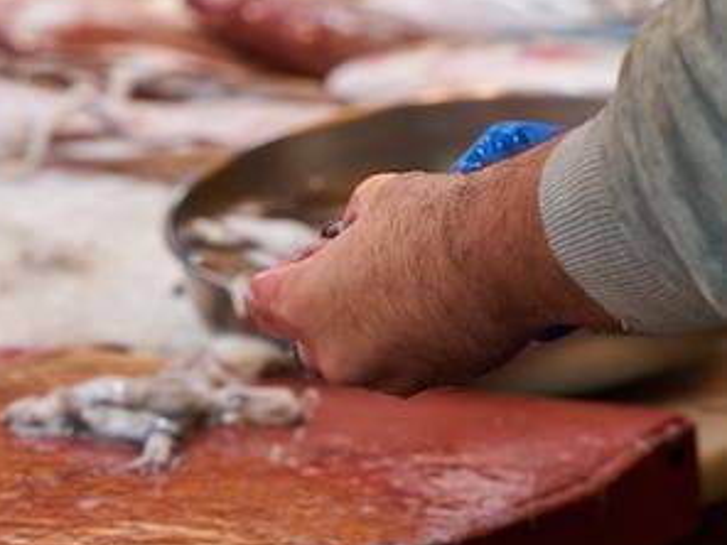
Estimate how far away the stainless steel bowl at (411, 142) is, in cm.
338.6
